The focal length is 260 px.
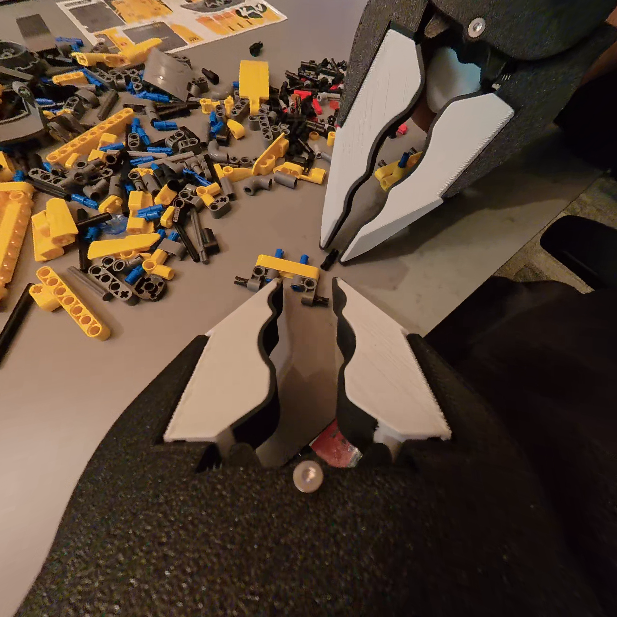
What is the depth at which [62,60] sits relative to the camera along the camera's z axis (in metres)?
0.219

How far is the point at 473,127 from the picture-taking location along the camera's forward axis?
0.382 feet

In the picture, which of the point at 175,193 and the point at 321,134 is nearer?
the point at 175,193

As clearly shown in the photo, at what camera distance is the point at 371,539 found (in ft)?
0.144

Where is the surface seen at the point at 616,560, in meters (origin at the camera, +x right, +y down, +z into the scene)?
(0.117, 0.096, 0.100)

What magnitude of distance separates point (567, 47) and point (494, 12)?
3.0 cm

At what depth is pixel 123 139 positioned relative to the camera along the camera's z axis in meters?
0.200

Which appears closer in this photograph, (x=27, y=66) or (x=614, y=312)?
(x=614, y=312)

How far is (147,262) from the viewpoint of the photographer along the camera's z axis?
154 mm

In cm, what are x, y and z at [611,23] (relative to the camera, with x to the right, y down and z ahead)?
(14.0, -13.2, 12.0)

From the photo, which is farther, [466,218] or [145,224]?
[466,218]

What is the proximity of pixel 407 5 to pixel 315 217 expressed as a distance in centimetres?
10.6

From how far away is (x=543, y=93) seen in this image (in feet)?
0.344

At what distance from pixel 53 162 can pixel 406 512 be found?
0.876ft

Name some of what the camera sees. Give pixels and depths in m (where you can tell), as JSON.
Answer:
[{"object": "small assembly", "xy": [285, 274]}, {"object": "grey table", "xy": [132, 385], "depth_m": 0.135}, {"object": "printed sheet", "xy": [173, 18], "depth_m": 0.272}]

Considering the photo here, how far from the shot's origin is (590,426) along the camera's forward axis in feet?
0.432

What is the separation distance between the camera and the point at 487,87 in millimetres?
117

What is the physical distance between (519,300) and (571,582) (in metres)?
0.299
